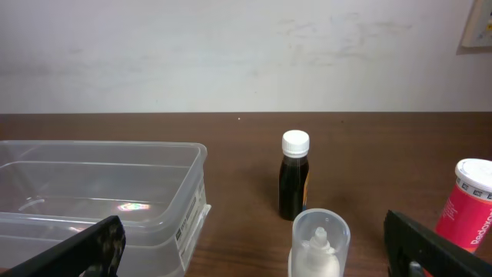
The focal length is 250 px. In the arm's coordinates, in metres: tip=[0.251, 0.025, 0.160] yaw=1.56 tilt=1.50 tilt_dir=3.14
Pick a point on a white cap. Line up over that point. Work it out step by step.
White cap: pixel (295, 144)
Where the gripper would land: below the image
Gap right in the image ≈ 0.051 m
Gap up in the image ≈ 0.171 m
Image right, in the arm's axes = (cos(yaw), sin(yaw)) = (cos(1.56), sin(1.56)) = (0.011, 1.000)
Image up, in the arm's axes = (-sin(yaw), cos(yaw)) = (-1.000, 0.011)
Move = gap right × image right + gap up × image up = 0.051 × (0.011, 1.000) + 0.171 × (-1.000, 0.011) = (-0.170, 0.053) m
Target = tip + move = (0.251, 0.025) + (-0.170, 0.053) = (0.081, 0.078) m
Length of the move = √((-0.170)² + 0.053²) = 0.178 m
Lined up to begin with (within 0.02 m)? 0.178 ≥ 0.02, so no
